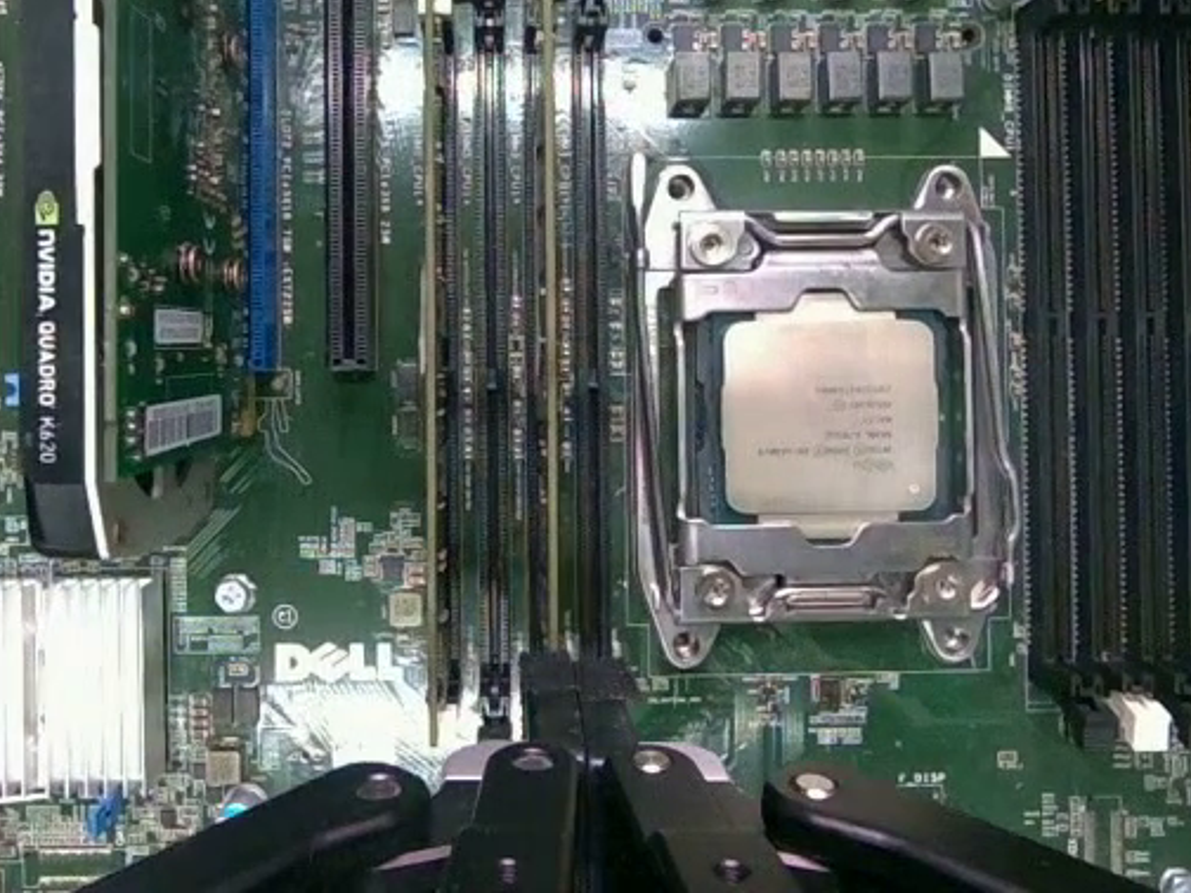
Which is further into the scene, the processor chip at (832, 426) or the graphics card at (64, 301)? processor chip
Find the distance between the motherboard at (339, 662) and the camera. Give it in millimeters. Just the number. 193
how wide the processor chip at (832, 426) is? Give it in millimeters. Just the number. 44
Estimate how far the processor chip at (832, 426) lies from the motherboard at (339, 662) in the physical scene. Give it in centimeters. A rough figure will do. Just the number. 11
